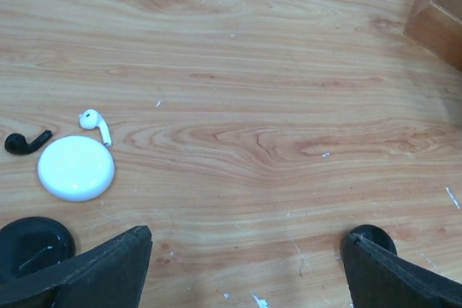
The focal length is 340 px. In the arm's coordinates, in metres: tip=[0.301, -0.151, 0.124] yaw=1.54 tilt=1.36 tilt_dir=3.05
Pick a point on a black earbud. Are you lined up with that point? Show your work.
Black earbud: at (15, 145)
Spot straight below the gripper: (201, 288)
Error right in the image ≈ -0.143 m
Error up in the image ≈ 0.083 m
Image right, in the arm's axes = (cos(yaw), sin(yaw)) = (cos(1.54), sin(1.54)) = (0.031, 1.000)
Image up, in the arm's axes = (-sin(yaw), cos(yaw)) = (-1.000, 0.031)
Move = error right · image right + error up · image up = -0.143 · (0.031, 1.000) + 0.083 · (-1.000, 0.031) = (-0.087, -0.140) m
Goal = tip + move = (0.301, -0.151) + (-0.087, -0.140) = (0.214, -0.291) m
Distance to move = √((-0.087)² + (-0.140)²) = 0.165 m
Lined up (within 0.02 m)? 0.165 ≥ 0.02, so no
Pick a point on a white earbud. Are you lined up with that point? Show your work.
White earbud: at (91, 119)
Spot straight below the gripper: (201, 288)
Error right in the image ≈ -0.100 m
Error up in the image ≈ 0.118 m
Image right, in the arm's axes = (cos(yaw), sin(yaw)) = (cos(1.54), sin(1.54)) = (0.031, 1.000)
Image up, in the arm's axes = (-sin(yaw), cos(yaw)) = (-1.000, 0.031)
Move = error right · image right + error up · image up = -0.100 · (0.031, 1.000) + 0.118 · (-1.000, 0.031) = (-0.121, -0.096) m
Goal = tip + move = (0.301, -0.151) + (-0.121, -0.096) = (0.180, -0.247) m
Distance to move = √((-0.121)² + (-0.096)²) = 0.154 m
Lined up (within 0.02 m)? 0.154 ≥ 0.02, so no
